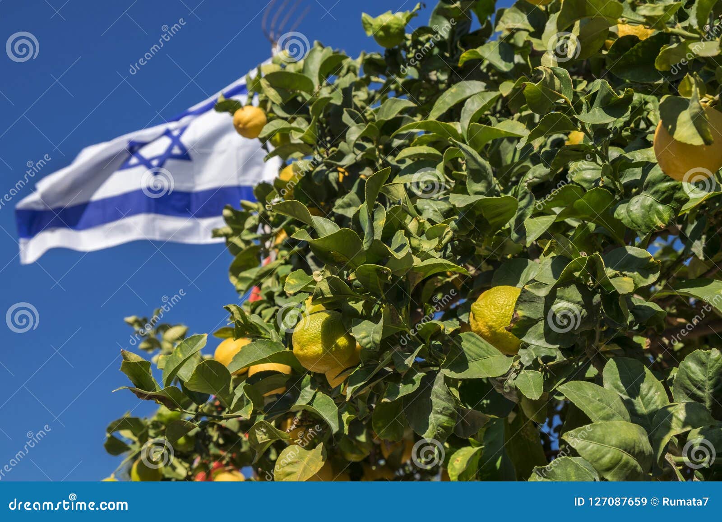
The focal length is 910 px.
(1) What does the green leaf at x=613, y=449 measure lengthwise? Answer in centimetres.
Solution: 9.3
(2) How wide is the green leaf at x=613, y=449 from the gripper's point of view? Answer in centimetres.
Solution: 6.1
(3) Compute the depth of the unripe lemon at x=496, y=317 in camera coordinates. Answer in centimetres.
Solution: 102.0
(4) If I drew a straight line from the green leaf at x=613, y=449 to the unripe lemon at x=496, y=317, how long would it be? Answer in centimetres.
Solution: 19.0
